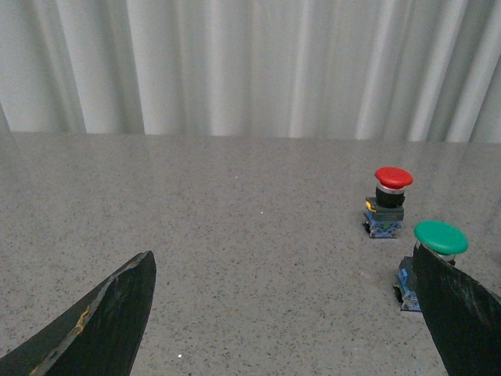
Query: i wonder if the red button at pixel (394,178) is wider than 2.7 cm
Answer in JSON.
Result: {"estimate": true}
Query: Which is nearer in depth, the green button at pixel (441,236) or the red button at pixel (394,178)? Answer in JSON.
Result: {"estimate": "green button"}
